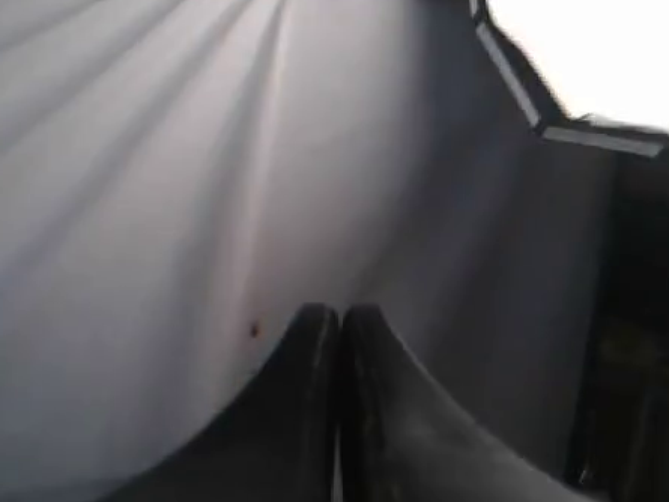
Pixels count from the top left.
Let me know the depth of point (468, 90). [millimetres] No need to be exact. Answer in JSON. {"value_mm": 1003}
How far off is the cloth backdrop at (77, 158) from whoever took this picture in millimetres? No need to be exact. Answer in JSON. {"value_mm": 940}
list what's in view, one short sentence Dark gripper fingers, a pale creased surface with a small reddish spot, a dark angled frame with light strips, and a bright white area.
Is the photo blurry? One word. Yes
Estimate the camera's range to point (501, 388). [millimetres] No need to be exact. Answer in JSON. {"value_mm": 1061}
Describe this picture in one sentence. A dim, blurry wrist-camera view shows a pale, creased, cloth-like surface with dark gripper fingers at the bottom and a bright patch at the top right.
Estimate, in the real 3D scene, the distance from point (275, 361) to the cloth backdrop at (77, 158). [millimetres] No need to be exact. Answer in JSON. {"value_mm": 911}
